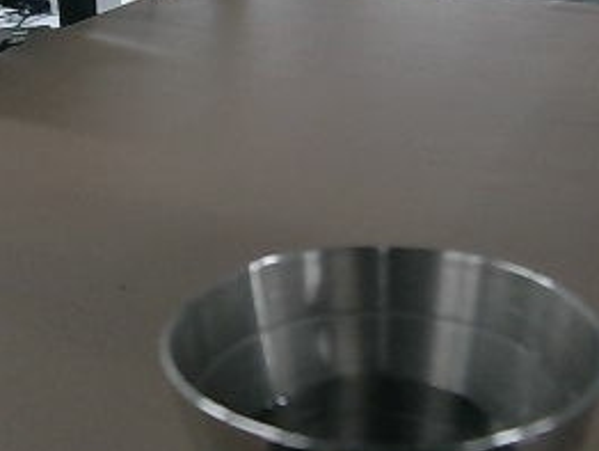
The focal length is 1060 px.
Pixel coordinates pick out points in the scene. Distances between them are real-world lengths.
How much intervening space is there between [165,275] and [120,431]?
140 millimetres

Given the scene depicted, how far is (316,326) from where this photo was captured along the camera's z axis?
23.4 cm

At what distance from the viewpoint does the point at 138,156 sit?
2.481 feet

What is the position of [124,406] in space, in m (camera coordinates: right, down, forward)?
(-0.078, 0.080, 0.485)

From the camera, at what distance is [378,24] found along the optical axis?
1098 mm

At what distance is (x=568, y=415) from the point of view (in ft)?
0.599

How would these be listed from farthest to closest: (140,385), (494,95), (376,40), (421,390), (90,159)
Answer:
(376,40) > (494,95) > (90,159) > (140,385) > (421,390)

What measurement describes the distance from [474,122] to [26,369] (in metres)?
0.443

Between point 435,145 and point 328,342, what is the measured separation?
1.852ft

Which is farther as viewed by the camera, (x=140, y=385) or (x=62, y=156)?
(x=62, y=156)

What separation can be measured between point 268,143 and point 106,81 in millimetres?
200

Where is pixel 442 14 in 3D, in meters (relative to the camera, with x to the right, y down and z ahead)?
(0.156, -0.229, 1.143)

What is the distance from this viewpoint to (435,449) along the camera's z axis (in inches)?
5.89

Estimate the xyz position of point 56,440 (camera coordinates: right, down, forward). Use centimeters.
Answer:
(-10.3, 9.1, 46.2)

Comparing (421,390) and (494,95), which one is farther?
(494,95)

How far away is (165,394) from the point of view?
0.495 metres

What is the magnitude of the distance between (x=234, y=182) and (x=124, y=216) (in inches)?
3.39

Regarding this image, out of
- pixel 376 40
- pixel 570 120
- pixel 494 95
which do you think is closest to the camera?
pixel 570 120

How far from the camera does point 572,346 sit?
0.212 meters

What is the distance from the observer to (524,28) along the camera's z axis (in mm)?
1086

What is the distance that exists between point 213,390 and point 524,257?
43.1 cm

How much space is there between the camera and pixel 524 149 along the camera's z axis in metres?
0.777
